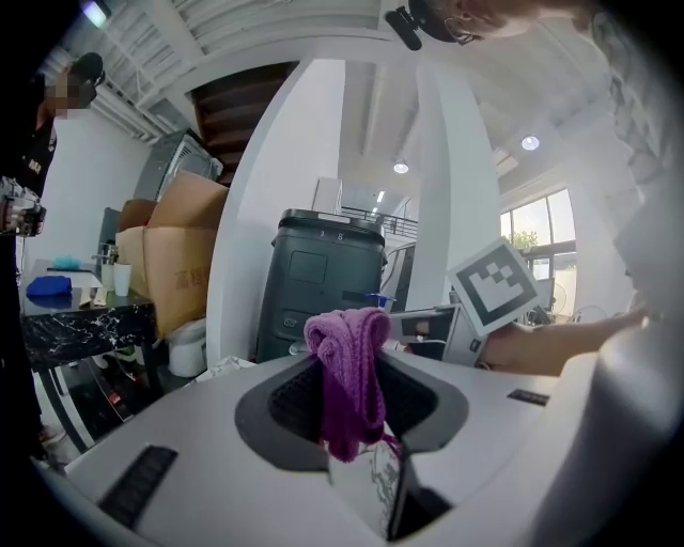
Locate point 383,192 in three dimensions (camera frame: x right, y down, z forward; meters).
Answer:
(1.377, -2.925, 5.408)

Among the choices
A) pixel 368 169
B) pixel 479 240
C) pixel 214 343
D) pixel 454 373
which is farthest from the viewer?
pixel 368 169

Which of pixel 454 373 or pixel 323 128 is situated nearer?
pixel 454 373

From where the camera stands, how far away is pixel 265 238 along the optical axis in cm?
88.8

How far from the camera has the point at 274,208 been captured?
911 millimetres

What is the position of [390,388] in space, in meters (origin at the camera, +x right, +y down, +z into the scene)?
(0.027, 0.067, 0.081)

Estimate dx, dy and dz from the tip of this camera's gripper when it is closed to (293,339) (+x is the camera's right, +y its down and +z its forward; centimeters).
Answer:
(-23.3, 23.3, 54.9)

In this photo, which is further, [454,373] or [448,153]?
[448,153]

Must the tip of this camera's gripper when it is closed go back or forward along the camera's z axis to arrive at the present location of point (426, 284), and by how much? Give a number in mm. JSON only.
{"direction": "forward", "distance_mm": 377}

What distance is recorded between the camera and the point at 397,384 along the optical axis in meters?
0.076

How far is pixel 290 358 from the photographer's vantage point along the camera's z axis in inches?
3.57

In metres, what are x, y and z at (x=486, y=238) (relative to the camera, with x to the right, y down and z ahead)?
(0.424, -0.105, 0.387)

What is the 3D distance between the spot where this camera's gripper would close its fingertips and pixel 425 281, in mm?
466

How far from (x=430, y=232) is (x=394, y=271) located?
52.6 centimetres

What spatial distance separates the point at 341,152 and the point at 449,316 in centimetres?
619.7

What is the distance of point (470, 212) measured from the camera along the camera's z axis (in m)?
0.390

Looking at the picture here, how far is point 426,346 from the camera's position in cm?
18.5

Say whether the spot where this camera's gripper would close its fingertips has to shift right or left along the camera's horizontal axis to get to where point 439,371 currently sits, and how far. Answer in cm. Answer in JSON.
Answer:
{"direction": "right", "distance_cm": 3.9}

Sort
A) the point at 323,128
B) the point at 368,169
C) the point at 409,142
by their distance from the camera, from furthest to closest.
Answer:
the point at 368,169, the point at 409,142, the point at 323,128

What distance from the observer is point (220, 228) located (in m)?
0.605

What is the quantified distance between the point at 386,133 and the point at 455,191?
5573 mm

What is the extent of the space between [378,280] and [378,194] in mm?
5631

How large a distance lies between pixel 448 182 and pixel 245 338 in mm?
1146

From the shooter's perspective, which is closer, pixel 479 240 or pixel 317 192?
pixel 479 240

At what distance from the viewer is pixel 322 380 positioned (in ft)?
0.308

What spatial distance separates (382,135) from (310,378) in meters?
6.095

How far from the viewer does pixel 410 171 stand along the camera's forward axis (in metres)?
5.010
